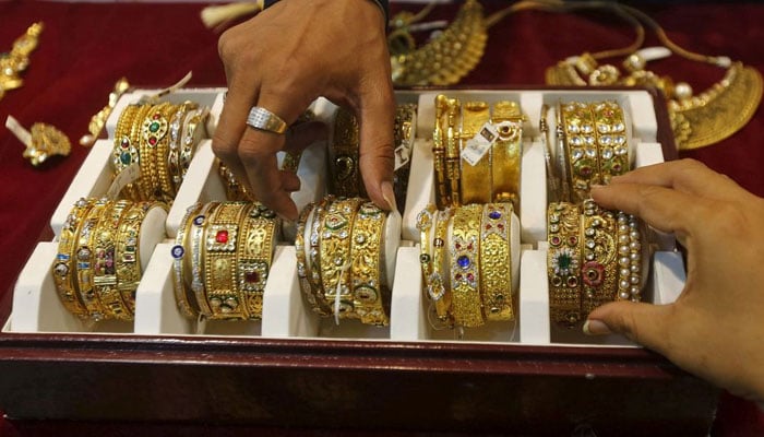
The span of the gold bangle at 564,263 along its longest direction is 0.063 m.
The distance from the stack of gold bangles at 344,259 to the gold bangle at 564,263 is 0.112 m.
To fit around the stack of gold bangles at 344,259, the fingers should spread 0.050 m.
Measured from the camera, the stack of gold bangles at 344,259 is 0.604 m away.
